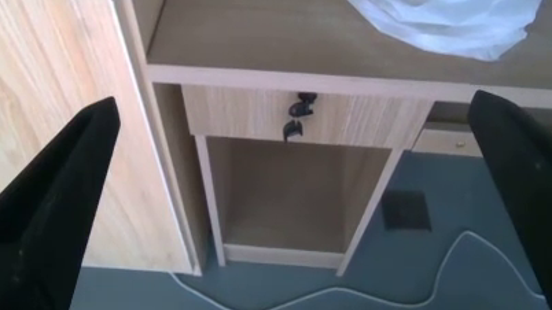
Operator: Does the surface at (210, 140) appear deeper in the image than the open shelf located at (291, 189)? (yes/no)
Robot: No.
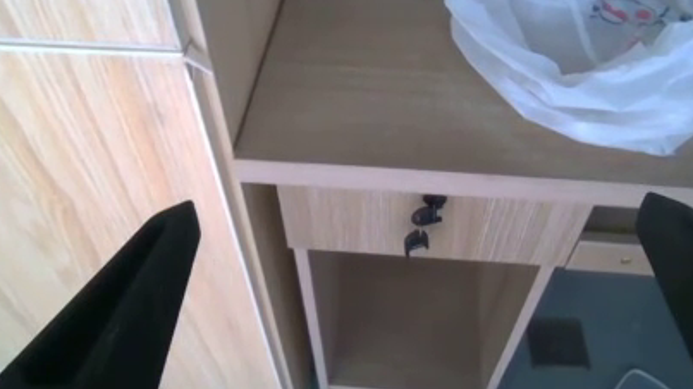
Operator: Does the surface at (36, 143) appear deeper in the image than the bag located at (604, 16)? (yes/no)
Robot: No.
